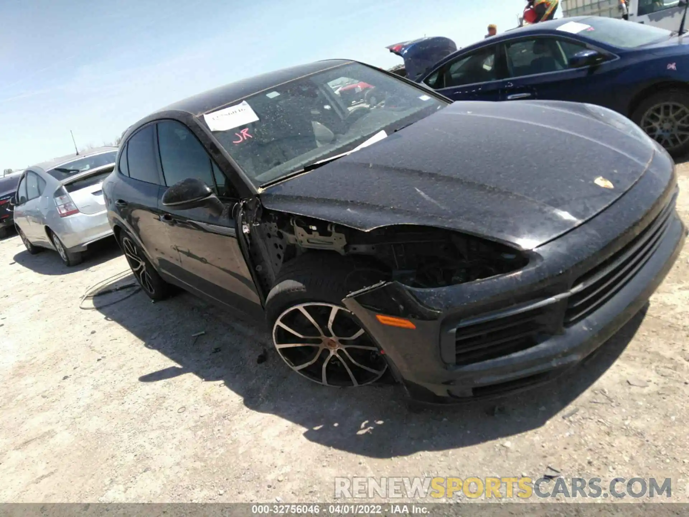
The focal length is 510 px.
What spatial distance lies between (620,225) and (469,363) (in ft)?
2.82

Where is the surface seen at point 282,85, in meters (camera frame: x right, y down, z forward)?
(-0.43, -1.20, 3.53)

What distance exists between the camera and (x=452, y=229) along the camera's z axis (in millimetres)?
2100

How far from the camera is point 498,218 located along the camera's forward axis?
2104 millimetres

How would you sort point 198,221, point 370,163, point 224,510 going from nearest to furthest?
point 224,510, point 370,163, point 198,221

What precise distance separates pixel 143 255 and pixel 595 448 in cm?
396

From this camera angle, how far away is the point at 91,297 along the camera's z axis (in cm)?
586

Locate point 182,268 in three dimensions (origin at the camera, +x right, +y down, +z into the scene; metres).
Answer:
(-1.24, 0.08, 3.88)

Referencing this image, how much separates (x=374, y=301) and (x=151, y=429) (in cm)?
181

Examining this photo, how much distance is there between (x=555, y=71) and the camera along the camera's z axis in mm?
5578

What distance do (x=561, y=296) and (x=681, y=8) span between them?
8200 mm

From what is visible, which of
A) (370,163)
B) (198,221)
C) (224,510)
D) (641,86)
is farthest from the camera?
(641,86)

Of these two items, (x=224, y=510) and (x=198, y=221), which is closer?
(x=224, y=510)

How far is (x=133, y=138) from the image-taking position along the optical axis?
4.33 meters

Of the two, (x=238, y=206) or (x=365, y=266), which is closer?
(x=365, y=266)

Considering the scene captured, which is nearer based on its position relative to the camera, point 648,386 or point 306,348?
point 648,386

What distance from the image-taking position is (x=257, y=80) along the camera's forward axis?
145 inches

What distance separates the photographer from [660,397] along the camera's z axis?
2.29m

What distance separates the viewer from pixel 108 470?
9.26 feet

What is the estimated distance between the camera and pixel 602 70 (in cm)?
528

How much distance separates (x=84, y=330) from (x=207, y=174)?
106 inches

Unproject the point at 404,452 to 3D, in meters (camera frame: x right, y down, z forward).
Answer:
(0.28, 0.90, 2.35)

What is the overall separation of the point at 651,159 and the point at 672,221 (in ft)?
1.16
